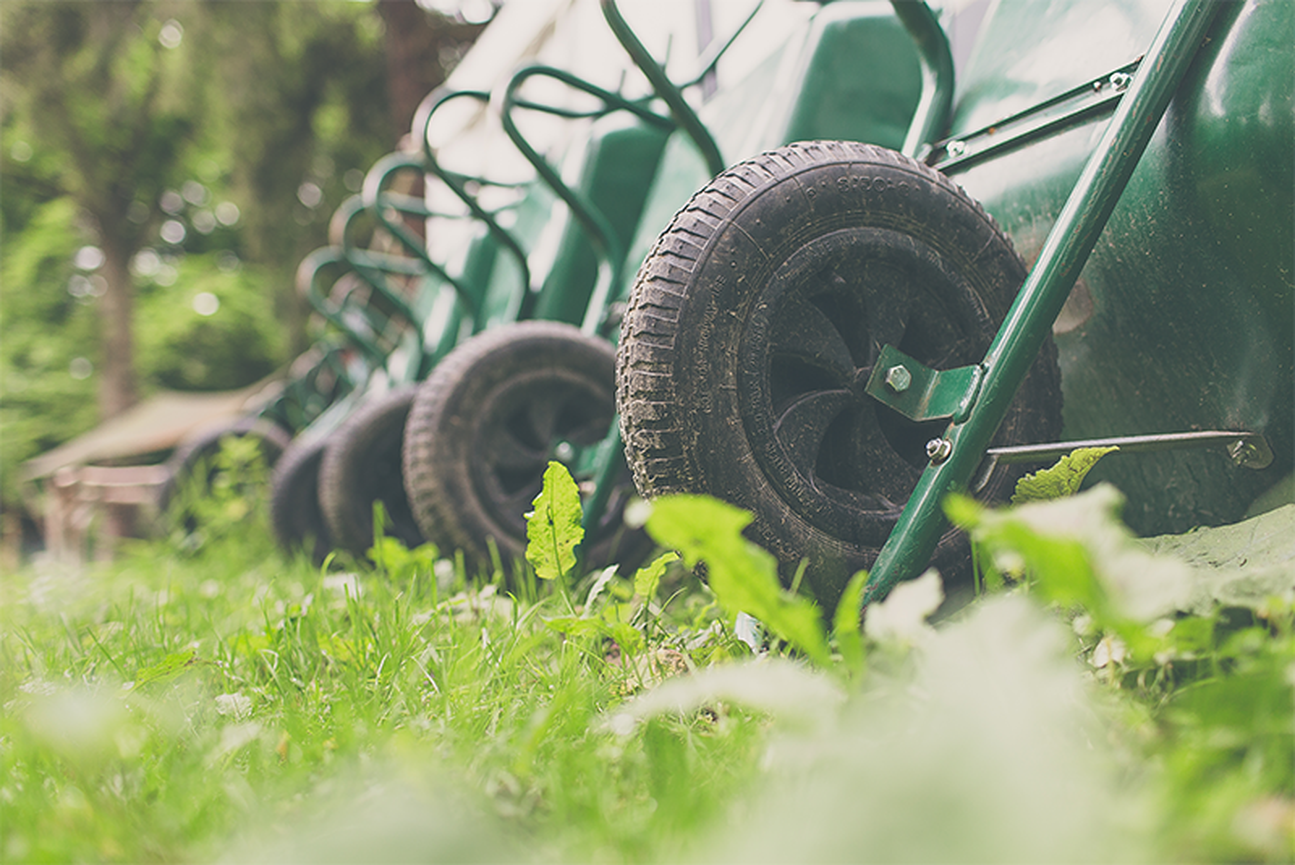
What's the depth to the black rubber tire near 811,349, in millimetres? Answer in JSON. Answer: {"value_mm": 834}
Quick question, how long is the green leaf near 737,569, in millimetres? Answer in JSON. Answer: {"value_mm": 130}
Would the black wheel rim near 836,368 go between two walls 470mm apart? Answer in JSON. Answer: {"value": true}
